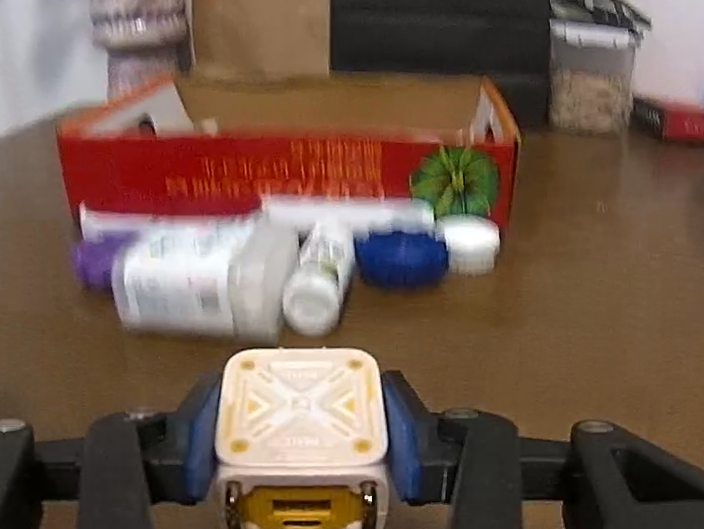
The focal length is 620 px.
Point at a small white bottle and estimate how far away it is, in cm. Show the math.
Position in the image: (316, 291)
Endpoints: (295, 270), (348, 286)
Size in the image = √((348 − 295)² + (286 − 270)²) = 55 px
Physical size ≈ 2.8 cm
Distance from the camera = focal length × physical size / size in the image = 620 × 2.8 / 55 = 31.6 cm
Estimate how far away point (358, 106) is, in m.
0.609
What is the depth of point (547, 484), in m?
0.088
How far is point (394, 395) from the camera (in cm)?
11.8
